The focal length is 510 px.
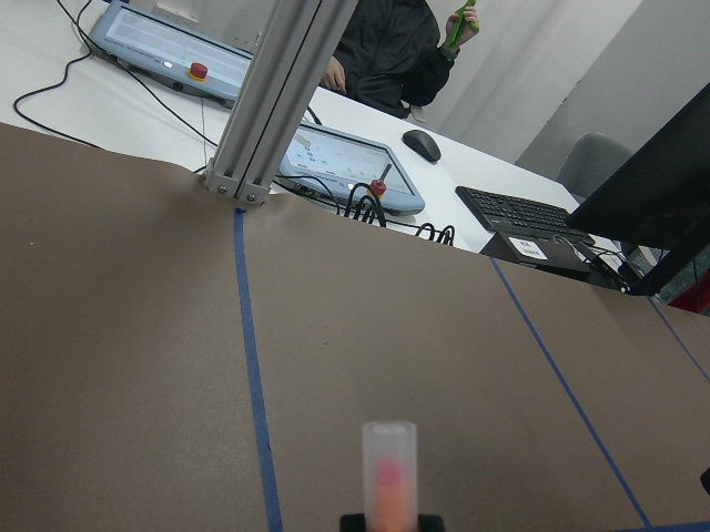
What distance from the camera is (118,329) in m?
0.378

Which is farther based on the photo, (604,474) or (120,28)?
(120,28)

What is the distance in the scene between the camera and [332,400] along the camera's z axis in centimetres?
42.7

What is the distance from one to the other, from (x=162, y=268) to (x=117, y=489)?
0.629 feet

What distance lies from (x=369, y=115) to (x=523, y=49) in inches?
54.25

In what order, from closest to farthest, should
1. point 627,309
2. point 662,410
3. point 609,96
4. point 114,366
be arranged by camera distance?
point 114,366 < point 662,410 < point 627,309 < point 609,96

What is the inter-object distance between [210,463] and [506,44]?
2466mm

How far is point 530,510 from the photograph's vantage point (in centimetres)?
44.4

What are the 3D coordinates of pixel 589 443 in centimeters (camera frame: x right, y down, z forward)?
(25.3, 18.9, 55.4)

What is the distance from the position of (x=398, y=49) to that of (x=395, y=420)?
159.5 cm

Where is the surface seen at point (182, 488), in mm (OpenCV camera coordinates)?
(-107, 137, 320)

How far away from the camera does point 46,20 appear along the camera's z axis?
0.861 metres

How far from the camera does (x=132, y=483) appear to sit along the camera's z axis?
0.307 m

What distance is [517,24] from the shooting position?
2327 millimetres

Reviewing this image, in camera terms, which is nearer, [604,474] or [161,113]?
[604,474]

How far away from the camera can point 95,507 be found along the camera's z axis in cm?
29.0

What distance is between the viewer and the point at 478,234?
3.471 feet

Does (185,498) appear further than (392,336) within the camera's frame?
No

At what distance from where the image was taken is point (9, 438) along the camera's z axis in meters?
0.293

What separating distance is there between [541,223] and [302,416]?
990mm

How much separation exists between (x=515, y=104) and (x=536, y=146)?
0.235 meters

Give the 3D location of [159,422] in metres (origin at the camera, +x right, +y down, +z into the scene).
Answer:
(-0.130, 0.103, 0.343)

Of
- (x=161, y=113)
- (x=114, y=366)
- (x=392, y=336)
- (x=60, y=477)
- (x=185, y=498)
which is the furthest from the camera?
(x=161, y=113)
